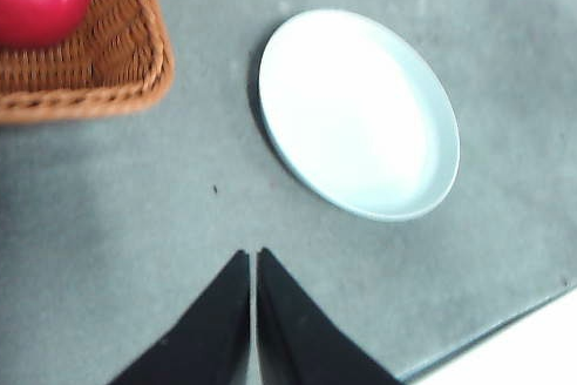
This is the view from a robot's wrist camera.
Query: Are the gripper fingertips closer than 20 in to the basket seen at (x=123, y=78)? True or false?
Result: True
